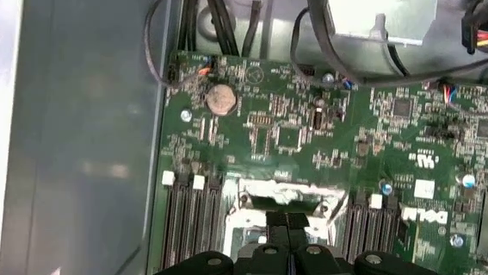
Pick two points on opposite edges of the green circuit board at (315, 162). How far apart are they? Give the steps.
Actual span ≈ 22.7 cm
Opposite edges: (161, 134), (485, 193)
Span in the image = √((485 − 161)² + (193 − 134)²) = 329 px
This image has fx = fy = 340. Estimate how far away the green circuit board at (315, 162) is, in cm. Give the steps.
Depth = focal length × actual span / span in the image = 340 × 22.7 / 329 = 23.5 cm
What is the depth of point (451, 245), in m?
0.232
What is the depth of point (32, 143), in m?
0.113
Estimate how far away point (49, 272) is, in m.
0.131
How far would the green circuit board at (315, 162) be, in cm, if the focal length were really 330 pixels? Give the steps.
Depth = focal length × actual span / span in the image = 330 × 22.7 / 329 = 22.8 cm
